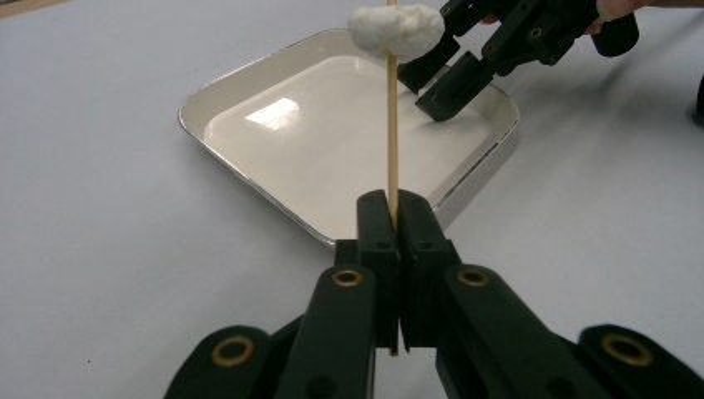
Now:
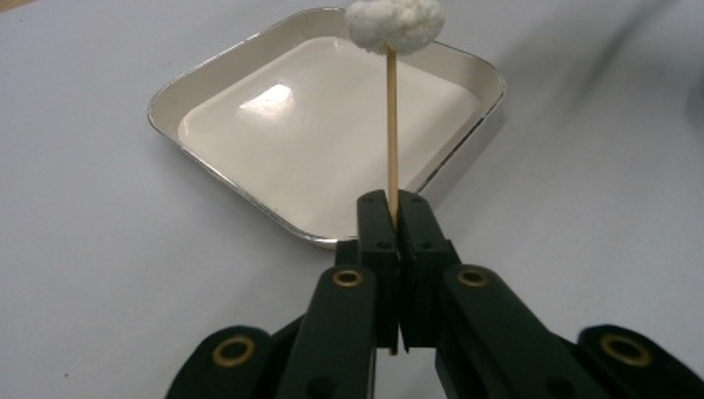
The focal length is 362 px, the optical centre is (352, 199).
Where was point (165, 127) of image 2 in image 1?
[192, 128]
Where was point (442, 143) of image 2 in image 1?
[456, 163]
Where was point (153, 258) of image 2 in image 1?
[175, 251]
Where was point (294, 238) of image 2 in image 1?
[313, 242]
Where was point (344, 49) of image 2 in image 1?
[364, 68]
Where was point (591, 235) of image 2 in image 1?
[597, 258]
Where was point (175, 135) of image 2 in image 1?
[201, 137]
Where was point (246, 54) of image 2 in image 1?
[273, 66]
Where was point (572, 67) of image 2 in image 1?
[580, 101]
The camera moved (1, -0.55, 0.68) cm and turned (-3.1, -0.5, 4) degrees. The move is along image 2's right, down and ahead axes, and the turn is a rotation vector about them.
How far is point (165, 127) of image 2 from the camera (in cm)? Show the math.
In image 1: (192, 128)
Lens distortion: small
Corrected for the turn = (192, 128) rotated by (3.1, 0.5, -4) degrees = (189, 119)
Parallax in x = 189 − 165 = 24 px
Pixels from centre = 189 − 352 = -163 px
Depth = (focal length × move right − pixels from centre × move ahead) / parallax = (362 × 1 − (-163) × 0.68) / 24 = (362 − (-110.84)) / 24 = 472.84 / 24 = 19.7 cm
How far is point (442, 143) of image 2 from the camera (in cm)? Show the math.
In image 1: (456, 163)
Lens distortion: small
Corrected for the turn = (456, 163) rotated by (3.1, 0.5, -4) degrees = (457, 136)
Parallax in x = 457 − 442 = 15 px
Pixels from centre = 457 − 352 = 105 px
Depth = (focal length × move right − pixels from centre × move ahead) / parallax = (362 × 1 − 105 × 0.68) / 15 = (362 − 71.4) / 15 = 290.6 / 15 = 19.4 cm
